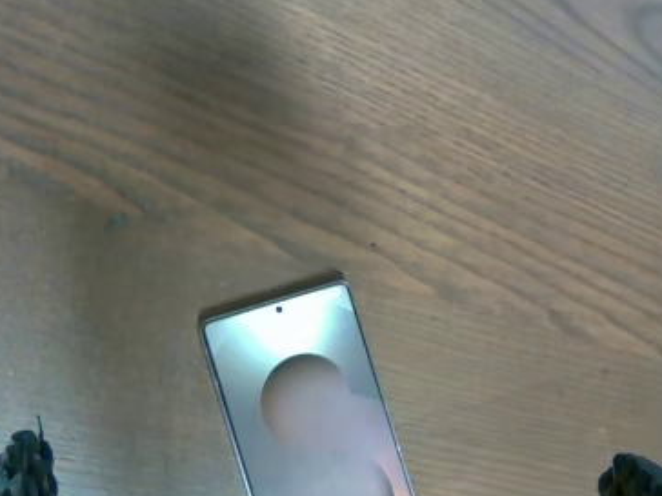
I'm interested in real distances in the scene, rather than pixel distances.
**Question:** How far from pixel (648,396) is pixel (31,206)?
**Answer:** 14.8 in

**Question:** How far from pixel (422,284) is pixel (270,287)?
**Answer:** 3.5 in

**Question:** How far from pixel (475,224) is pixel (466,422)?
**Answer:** 4.5 in

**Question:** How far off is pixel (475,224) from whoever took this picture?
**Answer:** 13.8 in

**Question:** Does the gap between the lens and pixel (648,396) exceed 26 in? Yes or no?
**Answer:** No

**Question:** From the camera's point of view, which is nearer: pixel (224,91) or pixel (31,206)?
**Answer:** Pixel (31,206)

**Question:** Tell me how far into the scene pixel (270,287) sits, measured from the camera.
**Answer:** 11.6 in

